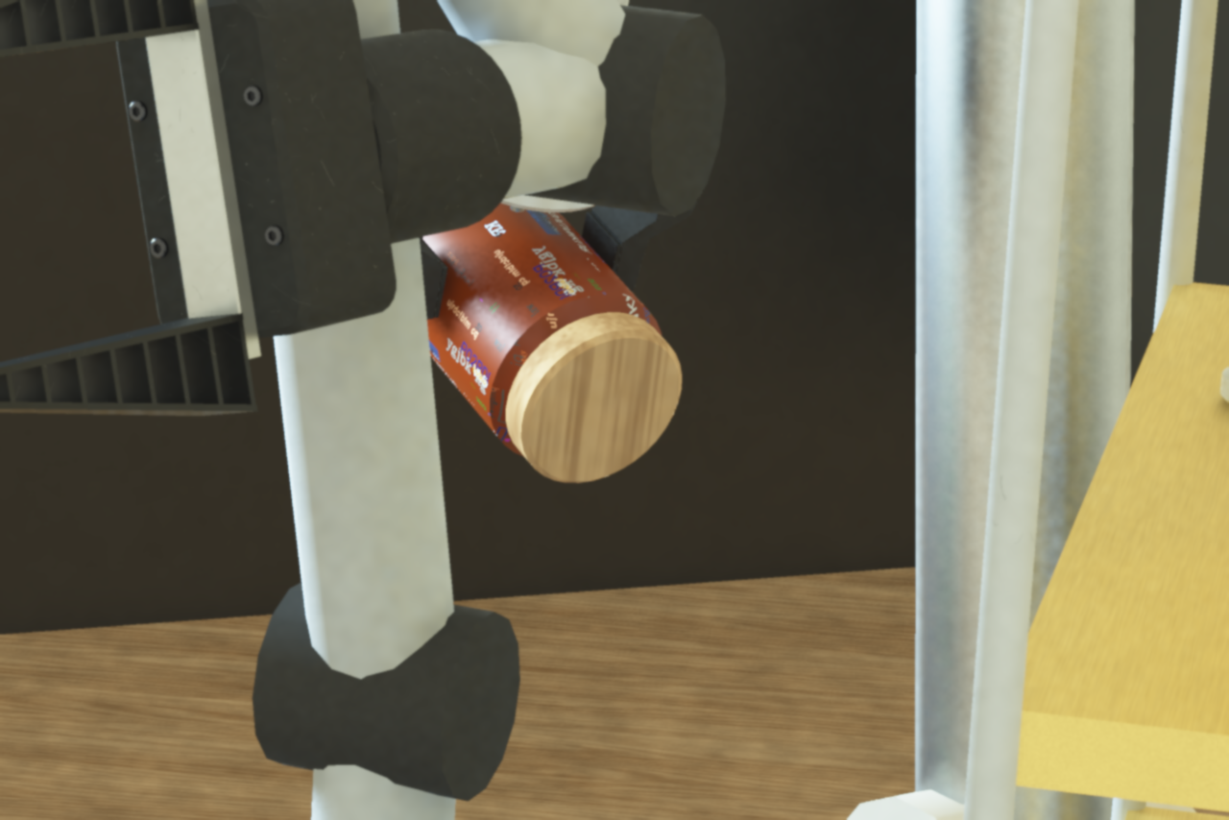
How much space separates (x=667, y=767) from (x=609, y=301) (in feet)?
9.374

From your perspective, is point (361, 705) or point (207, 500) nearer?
point (361, 705)

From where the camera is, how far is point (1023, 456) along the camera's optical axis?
29.90 inches

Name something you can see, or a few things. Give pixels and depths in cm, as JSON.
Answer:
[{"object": "jar", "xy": [551, 346], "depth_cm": 137.8}]

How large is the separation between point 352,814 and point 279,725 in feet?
0.110

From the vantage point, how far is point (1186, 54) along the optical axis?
1.108 meters

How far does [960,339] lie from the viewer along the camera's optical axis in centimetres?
118.9

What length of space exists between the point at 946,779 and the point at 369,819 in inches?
6.73

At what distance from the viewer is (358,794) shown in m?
1.194

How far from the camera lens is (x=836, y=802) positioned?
4.148 m

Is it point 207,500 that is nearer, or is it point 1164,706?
point 1164,706

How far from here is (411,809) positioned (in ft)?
3.924

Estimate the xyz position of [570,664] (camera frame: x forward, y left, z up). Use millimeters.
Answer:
(4520, 48, -280)

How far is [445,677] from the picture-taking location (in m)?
1.172

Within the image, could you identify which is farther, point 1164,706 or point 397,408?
point 397,408

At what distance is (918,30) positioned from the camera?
119.6 cm

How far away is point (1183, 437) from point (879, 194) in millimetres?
3822

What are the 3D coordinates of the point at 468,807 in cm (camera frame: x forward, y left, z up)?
(408.4, 14.5, -39.4)
